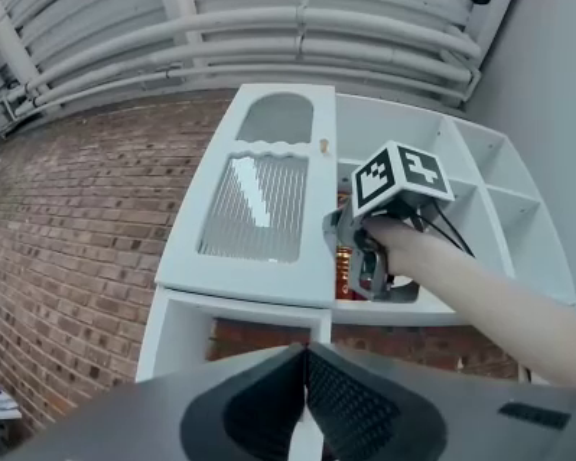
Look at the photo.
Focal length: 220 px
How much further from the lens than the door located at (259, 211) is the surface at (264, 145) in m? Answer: 0.075 m
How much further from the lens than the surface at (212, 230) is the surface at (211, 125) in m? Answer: 0.666 m
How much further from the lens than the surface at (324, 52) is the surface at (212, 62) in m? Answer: 0.158 m
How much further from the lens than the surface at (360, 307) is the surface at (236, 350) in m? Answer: 0.218 m
